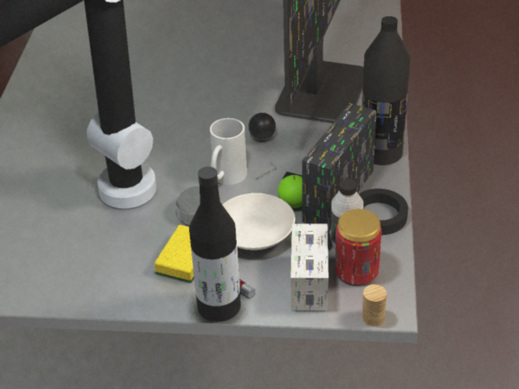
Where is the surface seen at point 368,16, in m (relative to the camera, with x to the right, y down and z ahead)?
(0.270, -0.441, 2.433)

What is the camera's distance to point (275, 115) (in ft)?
6.998

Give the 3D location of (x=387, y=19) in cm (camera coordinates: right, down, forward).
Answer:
(23.7, -32.6, 182.6)

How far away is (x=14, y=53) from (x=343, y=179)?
104.16 inches

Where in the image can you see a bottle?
(387, 90)

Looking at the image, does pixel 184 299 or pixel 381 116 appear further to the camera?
pixel 381 116

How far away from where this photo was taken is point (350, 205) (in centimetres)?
173.8

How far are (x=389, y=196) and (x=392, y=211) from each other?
0.030 meters

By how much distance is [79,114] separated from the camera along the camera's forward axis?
7.083ft

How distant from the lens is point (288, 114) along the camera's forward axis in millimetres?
2123

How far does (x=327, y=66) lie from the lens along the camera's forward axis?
7.388 ft

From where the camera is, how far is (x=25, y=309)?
5.653 ft

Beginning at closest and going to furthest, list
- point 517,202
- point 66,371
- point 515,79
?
point 66,371, point 517,202, point 515,79

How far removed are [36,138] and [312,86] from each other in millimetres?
606

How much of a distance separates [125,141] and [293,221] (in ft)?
1.129

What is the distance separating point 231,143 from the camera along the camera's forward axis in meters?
1.894

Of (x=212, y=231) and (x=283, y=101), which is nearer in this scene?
(x=212, y=231)

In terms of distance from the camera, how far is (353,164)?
185.3cm
